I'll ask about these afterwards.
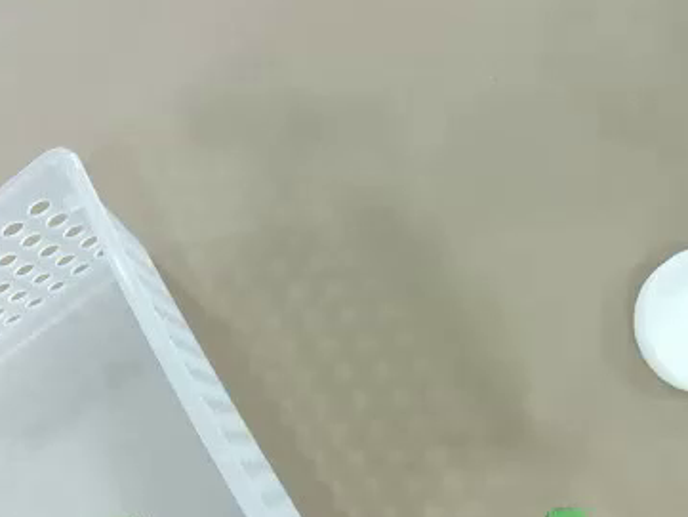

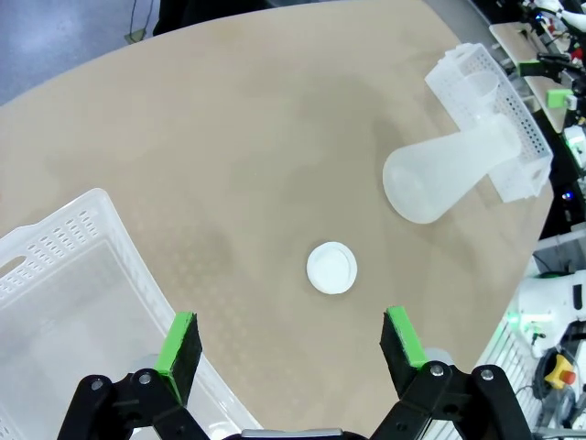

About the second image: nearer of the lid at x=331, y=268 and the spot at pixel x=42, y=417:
The spot at pixel x=42, y=417.
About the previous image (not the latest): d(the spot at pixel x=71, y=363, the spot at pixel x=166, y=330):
9.4 cm.
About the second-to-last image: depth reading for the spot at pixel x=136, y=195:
27.8 cm.
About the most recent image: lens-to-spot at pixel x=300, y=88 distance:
39.6 cm.
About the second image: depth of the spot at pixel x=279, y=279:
31.8 cm.
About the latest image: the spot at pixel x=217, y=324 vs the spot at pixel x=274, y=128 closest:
The spot at pixel x=217, y=324.
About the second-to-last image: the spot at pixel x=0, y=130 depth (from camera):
29.5 cm.
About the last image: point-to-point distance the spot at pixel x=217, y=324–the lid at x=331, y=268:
12.9 cm.
